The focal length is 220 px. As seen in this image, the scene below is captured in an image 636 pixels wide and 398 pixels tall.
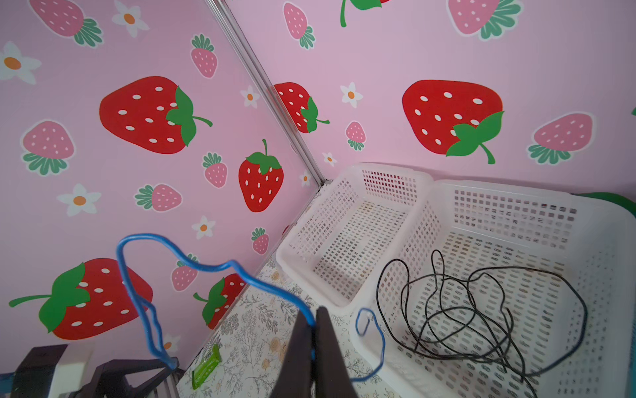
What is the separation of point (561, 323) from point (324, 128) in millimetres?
622

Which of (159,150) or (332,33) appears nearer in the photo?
(332,33)

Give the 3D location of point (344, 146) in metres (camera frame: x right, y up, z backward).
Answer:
(0.097, 0.138, -0.703)

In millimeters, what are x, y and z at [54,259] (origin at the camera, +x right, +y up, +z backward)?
(-528, -125, -451)

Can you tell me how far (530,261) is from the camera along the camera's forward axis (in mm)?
385

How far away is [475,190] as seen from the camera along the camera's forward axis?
419 mm

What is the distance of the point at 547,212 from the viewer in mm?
356

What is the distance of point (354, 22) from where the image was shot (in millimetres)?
438

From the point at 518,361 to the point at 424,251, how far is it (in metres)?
0.190

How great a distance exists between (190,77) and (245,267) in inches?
21.56

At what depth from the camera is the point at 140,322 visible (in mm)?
563

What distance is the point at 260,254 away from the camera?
78.1 centimetres

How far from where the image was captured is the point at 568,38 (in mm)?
292

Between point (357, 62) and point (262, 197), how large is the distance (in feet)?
1.565

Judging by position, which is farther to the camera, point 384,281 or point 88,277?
point 88,277

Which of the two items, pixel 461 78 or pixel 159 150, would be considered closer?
pixel 461 78

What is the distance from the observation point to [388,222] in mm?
587

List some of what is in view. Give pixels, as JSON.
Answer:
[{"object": "blue cable", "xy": [220, 269]}]
